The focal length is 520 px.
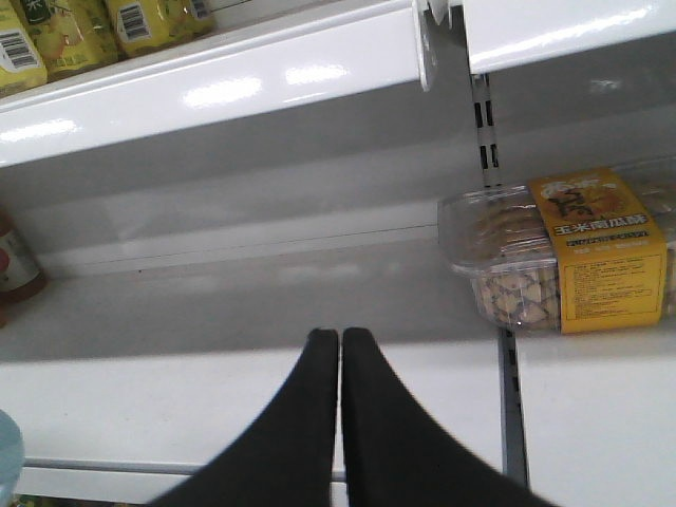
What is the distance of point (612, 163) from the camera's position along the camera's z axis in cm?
55.6

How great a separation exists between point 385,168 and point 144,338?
0.36 meters

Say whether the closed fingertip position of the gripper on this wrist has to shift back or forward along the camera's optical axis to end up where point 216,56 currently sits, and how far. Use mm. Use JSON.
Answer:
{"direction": "forward", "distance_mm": 123}

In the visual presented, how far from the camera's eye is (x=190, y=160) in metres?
0.71

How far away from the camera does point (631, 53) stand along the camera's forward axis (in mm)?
502

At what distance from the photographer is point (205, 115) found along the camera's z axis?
9.90 inches

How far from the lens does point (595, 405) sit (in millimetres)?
377

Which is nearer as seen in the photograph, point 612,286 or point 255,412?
point 612,286

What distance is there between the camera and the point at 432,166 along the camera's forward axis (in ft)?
2.00

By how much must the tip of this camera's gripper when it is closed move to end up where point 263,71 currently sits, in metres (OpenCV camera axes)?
(-0.034, -0.106, 0.116)

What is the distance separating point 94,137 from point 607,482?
1.185ft

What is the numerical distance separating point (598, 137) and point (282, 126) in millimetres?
354

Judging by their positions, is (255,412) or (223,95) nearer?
(223,95)

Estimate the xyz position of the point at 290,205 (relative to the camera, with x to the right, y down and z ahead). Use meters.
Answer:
(-0.063, -0.045, 0.695)

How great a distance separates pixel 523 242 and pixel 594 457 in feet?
0.54

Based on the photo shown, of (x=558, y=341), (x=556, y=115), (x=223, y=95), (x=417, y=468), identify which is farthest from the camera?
(x=556, y=115)

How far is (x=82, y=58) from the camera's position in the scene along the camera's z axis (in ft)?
1.46

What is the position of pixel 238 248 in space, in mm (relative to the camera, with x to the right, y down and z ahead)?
(-146, 14, 762)

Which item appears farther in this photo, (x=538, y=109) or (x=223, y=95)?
(x=538, y=109)

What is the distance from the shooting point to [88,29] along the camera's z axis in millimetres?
446

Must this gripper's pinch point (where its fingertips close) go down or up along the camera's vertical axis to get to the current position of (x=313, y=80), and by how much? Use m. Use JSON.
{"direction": "up", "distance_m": 0.100}

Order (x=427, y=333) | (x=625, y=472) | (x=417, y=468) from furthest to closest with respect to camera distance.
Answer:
1. (x=427, y=333)
2. (x=625, y=472)
3. (x=417, y=468)

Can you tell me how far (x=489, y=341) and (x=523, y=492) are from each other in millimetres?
428

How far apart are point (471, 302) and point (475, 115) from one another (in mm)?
205

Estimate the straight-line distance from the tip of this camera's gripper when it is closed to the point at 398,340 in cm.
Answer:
39.2

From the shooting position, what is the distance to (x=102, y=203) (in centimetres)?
79.3

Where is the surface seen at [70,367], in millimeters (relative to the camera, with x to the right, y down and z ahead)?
(-320, 153, 627)
